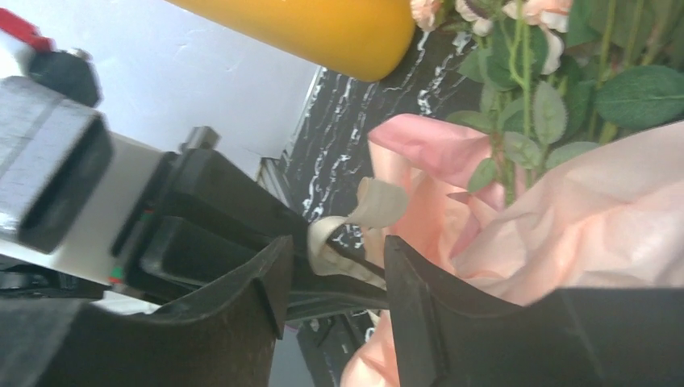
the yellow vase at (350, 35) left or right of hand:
Right.
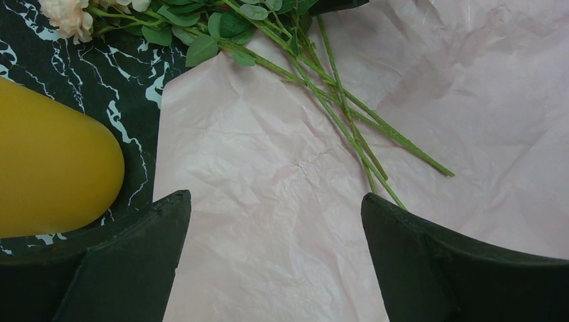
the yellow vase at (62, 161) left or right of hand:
Left.
